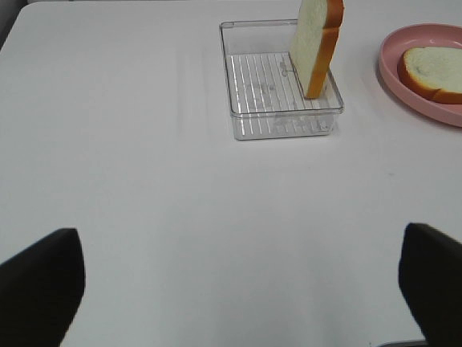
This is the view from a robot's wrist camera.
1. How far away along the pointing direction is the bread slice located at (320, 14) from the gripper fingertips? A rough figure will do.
38 centimetres
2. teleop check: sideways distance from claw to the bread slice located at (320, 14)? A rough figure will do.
Right by 10 centimetres
